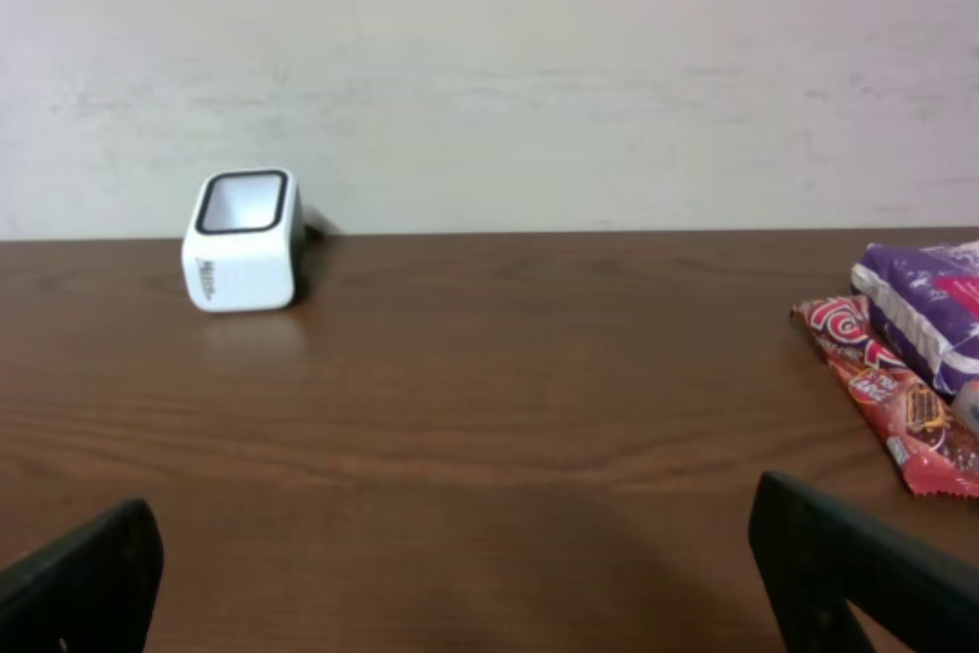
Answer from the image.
Prompt: Give me the side offset to the purple pack at (945, 291), measured from the fingertips. [inches] A rough figure will do. Answer in a sentence.
Response: With respect to the gripper tips, the lateral displacement of the purple pack at (945, 291) is 12 in to the right.

Prompt: Please estimate how far the purple pack at (945, 291) lies ahead of the gripper tips along its pointing axis. [inches] A rough figure will do. Answer in a sentence.
Response: Only counting the approach direction, the purple pack at (945, 291) is forward of the fingertip plane by 10 in.

